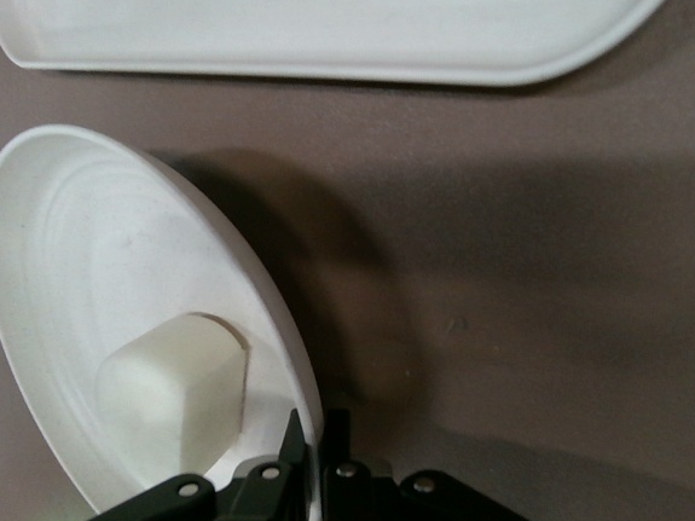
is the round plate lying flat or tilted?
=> it's tilted up at an angle, with its edge at the gripper.
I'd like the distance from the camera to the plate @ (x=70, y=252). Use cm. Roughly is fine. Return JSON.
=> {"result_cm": 20}
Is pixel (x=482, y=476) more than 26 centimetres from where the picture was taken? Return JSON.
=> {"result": false}
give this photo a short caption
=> gripper tilting a white plate with a pale chunk on it
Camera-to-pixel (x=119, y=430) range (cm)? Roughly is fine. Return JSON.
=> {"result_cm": 15}
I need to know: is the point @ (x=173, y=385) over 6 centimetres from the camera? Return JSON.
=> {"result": true}
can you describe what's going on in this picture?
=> a black gripper is at the rim of a tilted round white plate with a pale, chunky block-like item on it. another white dish with rounded corners sits at the top of the view. everything is over a plain brownish-grey surface with soft shadows.
